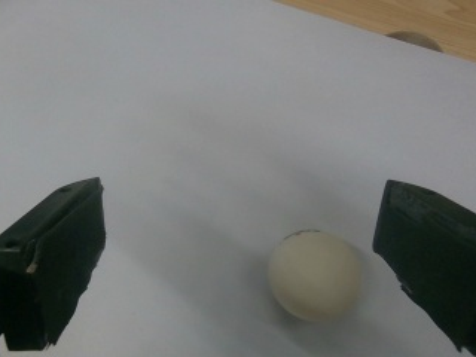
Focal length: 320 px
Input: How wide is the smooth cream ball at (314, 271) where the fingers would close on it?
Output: 3.8 cm
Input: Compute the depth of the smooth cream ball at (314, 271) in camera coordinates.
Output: 13.3 cm
